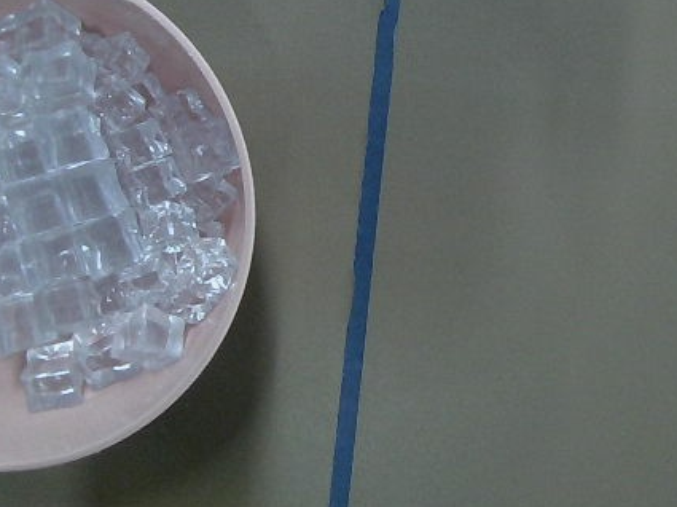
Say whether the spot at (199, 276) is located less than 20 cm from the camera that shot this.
Nope.
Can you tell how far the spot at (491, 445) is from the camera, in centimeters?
Around 39.0 cm.
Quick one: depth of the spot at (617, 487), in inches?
Around 15.2 in.
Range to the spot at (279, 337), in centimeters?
Around 39.2 cm.
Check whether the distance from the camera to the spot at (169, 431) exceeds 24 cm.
Yep.
